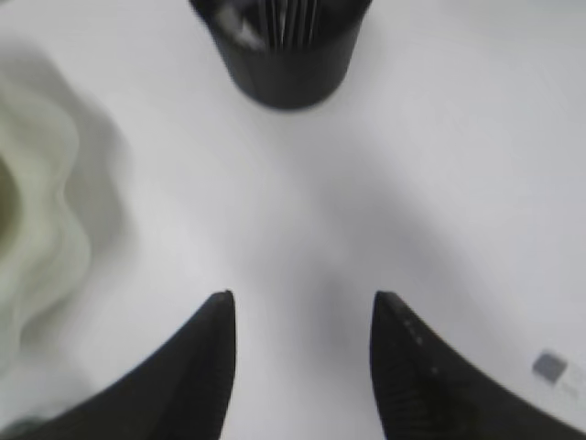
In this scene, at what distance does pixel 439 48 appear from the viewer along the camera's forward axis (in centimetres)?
27.8

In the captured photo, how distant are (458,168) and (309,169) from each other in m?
0.090

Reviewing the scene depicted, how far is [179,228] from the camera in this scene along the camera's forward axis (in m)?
0.272

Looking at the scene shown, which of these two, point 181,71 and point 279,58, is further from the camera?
point 181,71

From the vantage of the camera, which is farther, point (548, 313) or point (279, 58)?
point (548, 313)

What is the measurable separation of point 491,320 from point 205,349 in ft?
0.753

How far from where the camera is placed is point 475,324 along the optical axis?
270mm

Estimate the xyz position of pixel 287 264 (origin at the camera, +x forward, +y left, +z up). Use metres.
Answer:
(0.271, 0.003, -0.037)

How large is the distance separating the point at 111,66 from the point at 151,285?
0.135m

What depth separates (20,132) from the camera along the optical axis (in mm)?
264

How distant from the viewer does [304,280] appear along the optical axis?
27.1cm

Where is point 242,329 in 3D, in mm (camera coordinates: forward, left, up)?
(270, 31, -75)

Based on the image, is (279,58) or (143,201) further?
(143,201)

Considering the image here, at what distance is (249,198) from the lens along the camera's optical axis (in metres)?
0.273

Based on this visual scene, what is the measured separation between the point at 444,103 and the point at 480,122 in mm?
24

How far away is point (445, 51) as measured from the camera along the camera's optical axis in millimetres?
278

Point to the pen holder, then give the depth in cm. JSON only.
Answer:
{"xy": [284, 49], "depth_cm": 21.0}

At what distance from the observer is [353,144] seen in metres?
0.274
